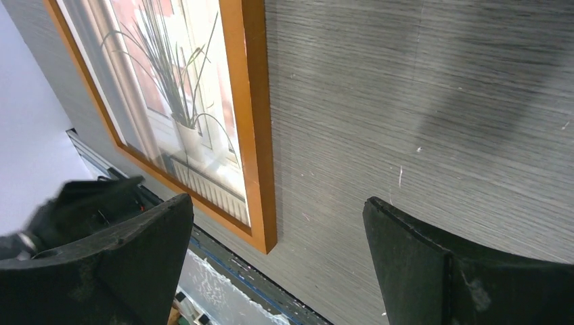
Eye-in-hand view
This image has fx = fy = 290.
<question>In this picture, how far from the camera is the surface at (251, 107)?</question>
<answer>around 0.212 metres</answer>
<question>What is the distance between the camera and the surface at (507, 41)?</question>
<answer>around 0.119 metres</answer>
<question>the depth at the surface at (535, 302)?</question>
<answer>around 0.053 metres</answer>
<question>I need to know: is the surface at (68, 295) nearer the camera than the surface at (216, 148) is?</question>
<answer>yes</answer>
<question>Give me the depth of the surface at (510, 95).</question>
<answer>around 0.128 metres</answer>
<question>Depth estimate for the surface at (487, 140), please.</question>
<answer>around 0.144 metres</answer>
<question>How far off is the surface at (487, 140) from the surface at (216, 148)?</question>
<answer>around 0.231 metres</answer>
<question>dist the surface at (251, 107) to the surface at (68, 295)?</question>
<answer>around 0.167 metres</answer>
